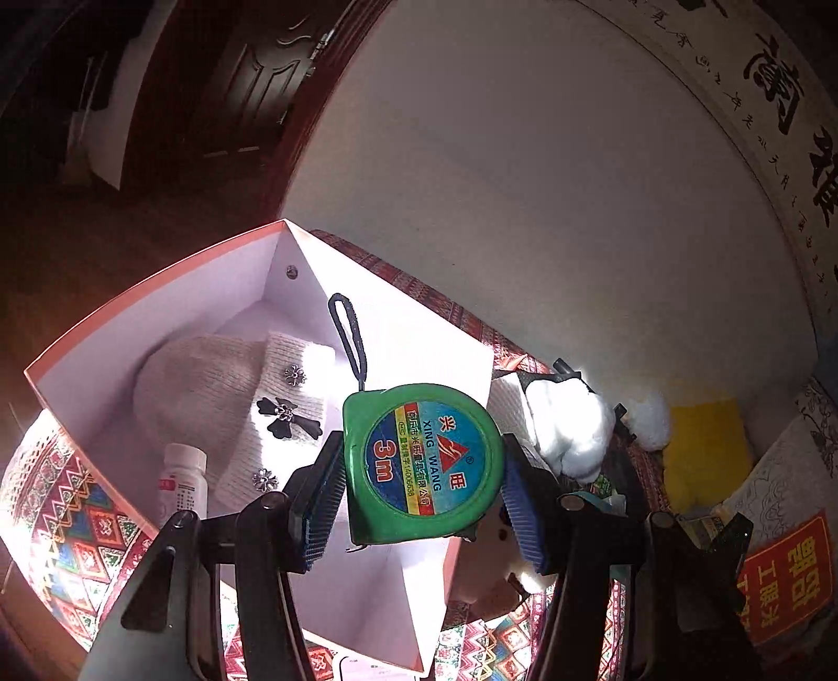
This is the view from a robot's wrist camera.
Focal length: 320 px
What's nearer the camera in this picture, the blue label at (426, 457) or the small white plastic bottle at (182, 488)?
the blue label
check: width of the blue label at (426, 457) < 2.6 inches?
yep
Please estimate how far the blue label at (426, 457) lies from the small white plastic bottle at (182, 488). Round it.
about 8 inches
